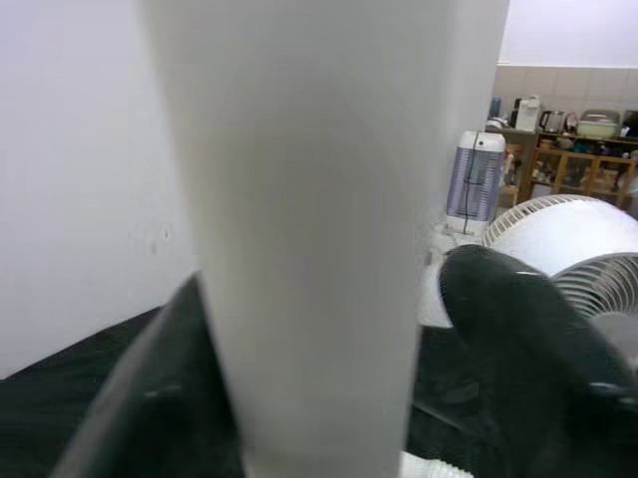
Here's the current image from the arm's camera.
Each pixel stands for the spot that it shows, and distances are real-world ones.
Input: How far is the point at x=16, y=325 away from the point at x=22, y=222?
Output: 12.0 cm.
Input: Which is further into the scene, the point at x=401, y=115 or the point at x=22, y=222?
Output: The point at x=22, y=222.
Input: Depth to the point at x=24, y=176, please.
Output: 43.2 cm.
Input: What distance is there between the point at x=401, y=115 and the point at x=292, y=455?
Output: 5.6 cm.
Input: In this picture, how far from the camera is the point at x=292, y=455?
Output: 6.5 cm.
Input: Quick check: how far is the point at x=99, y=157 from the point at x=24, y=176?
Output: 8.3 cm.
